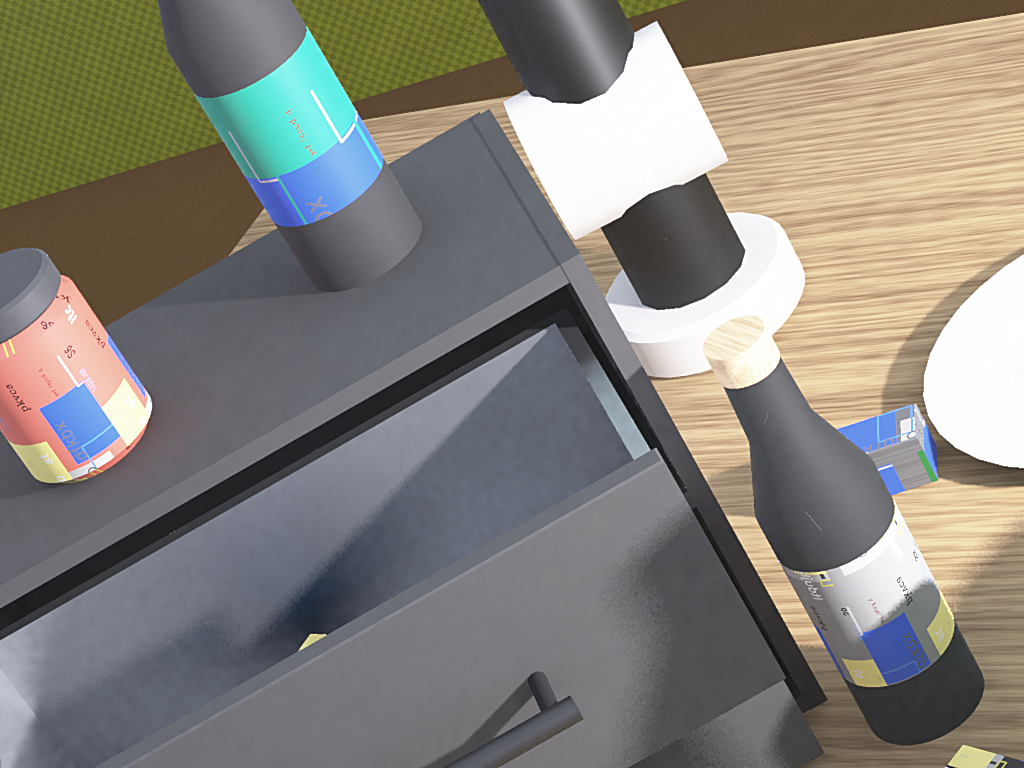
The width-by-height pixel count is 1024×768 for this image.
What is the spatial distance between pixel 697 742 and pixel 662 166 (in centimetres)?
41.1

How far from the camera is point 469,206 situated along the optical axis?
4.421ft

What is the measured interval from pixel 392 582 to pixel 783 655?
0.20 meters

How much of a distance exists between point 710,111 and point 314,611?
0.70m

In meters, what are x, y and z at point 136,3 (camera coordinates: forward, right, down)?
(4.400, -0.580, -0.588)

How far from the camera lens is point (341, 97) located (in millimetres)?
1309

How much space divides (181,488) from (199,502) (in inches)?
8.28

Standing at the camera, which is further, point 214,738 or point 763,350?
point 763,350

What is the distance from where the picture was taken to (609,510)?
1134mm

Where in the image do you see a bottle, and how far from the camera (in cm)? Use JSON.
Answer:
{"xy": [846, 549], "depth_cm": 128.6}

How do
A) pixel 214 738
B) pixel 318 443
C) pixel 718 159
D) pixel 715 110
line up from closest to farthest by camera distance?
pixel 214 738 < pixel 318 443 < pixel 718 159 < pixel 715 110

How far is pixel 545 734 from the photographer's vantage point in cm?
113.1

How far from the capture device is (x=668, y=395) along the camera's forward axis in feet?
5.53

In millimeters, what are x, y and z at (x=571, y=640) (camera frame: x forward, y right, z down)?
(1157, 24, 104)

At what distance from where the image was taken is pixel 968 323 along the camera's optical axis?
1574mm

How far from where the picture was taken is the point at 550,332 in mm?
1301

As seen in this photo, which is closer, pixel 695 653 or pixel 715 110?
pixel 695 653

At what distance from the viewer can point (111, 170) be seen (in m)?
4.63
